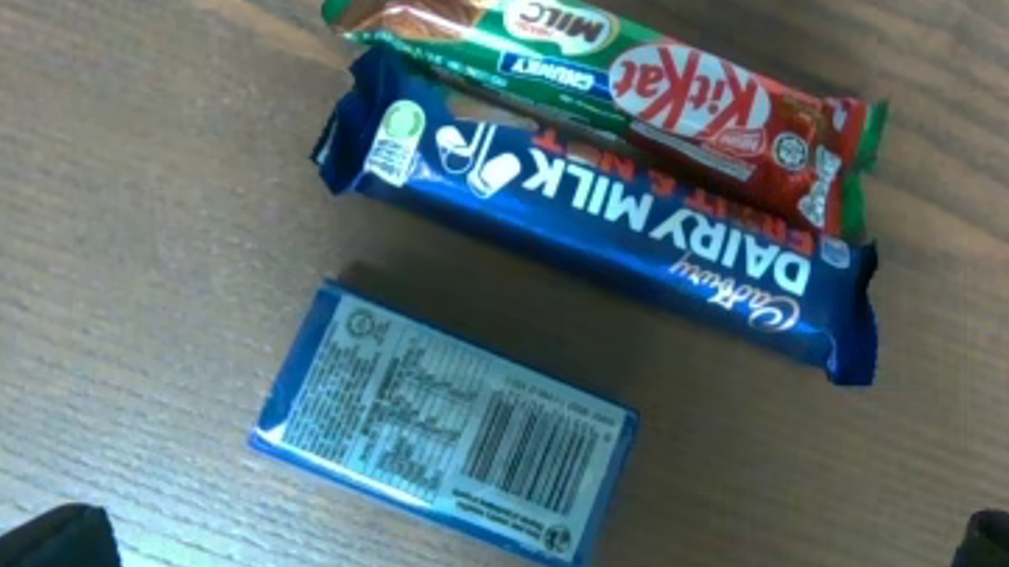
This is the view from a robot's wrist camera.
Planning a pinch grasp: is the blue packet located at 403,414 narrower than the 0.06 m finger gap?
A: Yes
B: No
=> A: Yes
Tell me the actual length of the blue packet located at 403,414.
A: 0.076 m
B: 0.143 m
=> A: 0.076 m
